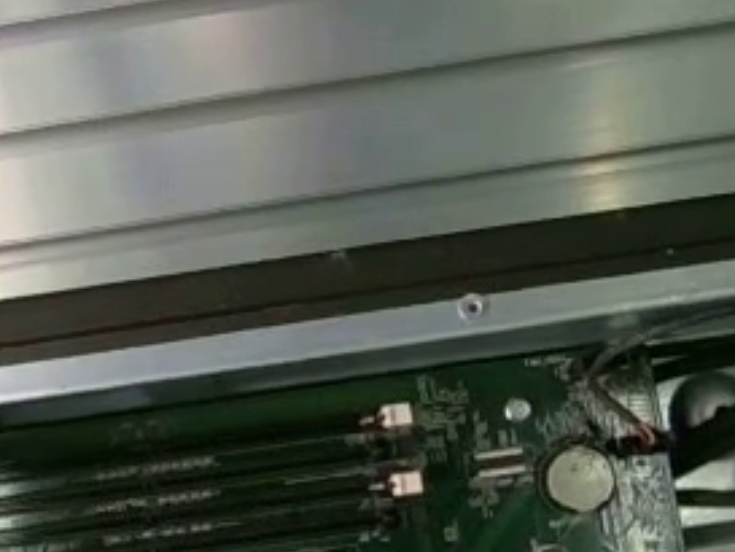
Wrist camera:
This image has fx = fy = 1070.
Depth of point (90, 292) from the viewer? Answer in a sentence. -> It's about 187 mm away.
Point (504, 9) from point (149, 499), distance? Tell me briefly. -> About 209 mm, straight-line.
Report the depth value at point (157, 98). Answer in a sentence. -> The camera is 374 mm from point (157, 98).
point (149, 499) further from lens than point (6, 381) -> Yep
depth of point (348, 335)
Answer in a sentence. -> It's roughly 191 mm from the lens.
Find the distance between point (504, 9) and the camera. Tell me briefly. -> 392 mm or so.
